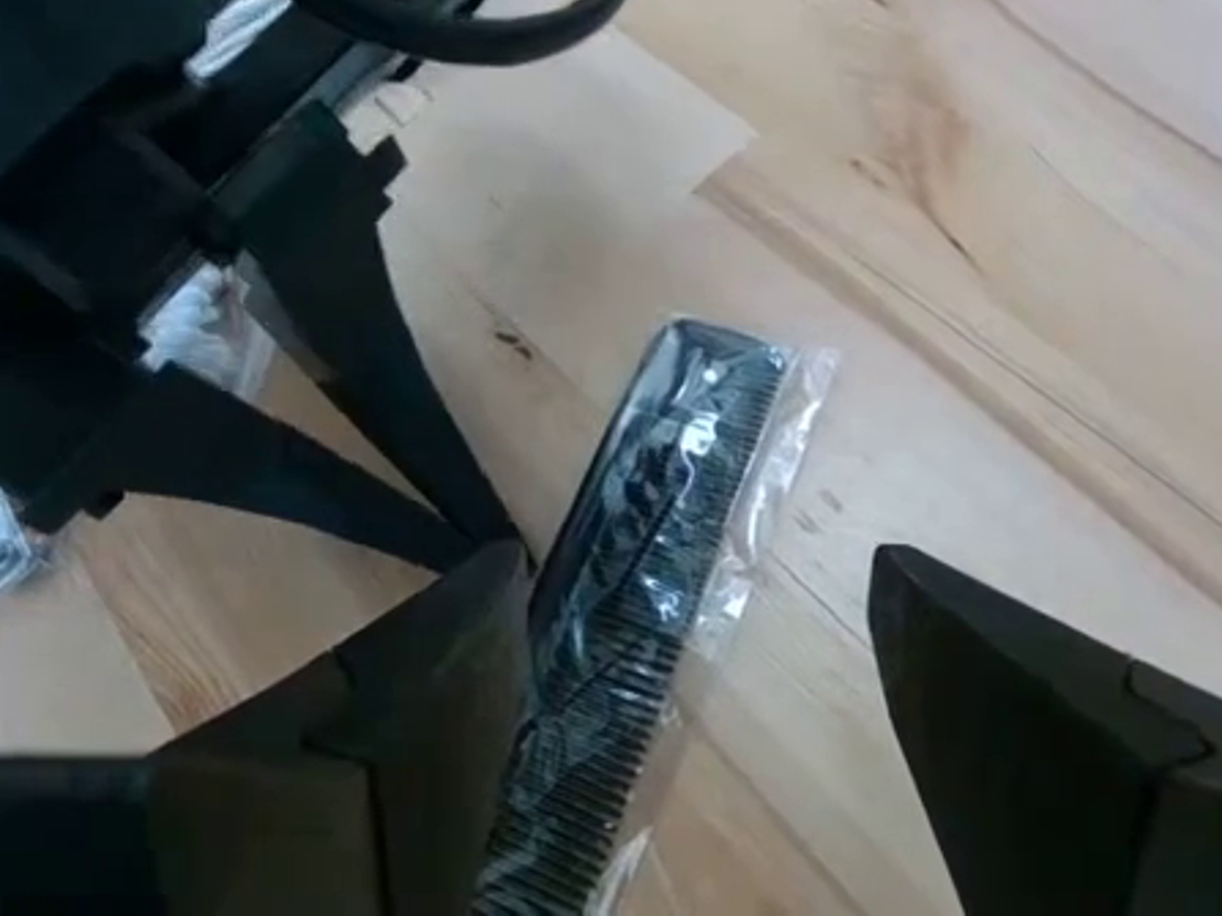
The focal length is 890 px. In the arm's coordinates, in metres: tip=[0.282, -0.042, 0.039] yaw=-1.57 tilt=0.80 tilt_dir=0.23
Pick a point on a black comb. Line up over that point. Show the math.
Black comb: at (630, 561)
Where the gripper would land: (742, 651)
Error right in the image: about -0.020 m
Error up in the image: about 0.017 m
Image right, in the arm's axes = (cos(yaw), sin(yaw)) = (cos(-1.57), sin(-1.57)) = (0.001, -1.000)
Image up, in the arm's axes = (-sin(yaw), cos(yaw)) = (1.000, 0.001)
Move = error right * image right + error up * image up = -0.020 * (0.001, -1.000) + 0.017 * (1.000, 0.001) = (0.017, 0.020) m
New position = tip + move = (0.282, -0.042) + (0.017, 0.020) = (0.299, -0.022) m
Length of the move = sqrt(0.017^2 + 0.020^2) = 0.026 m
Already lined up (within 0.02 m)? 0.026 >= 0.02, so no
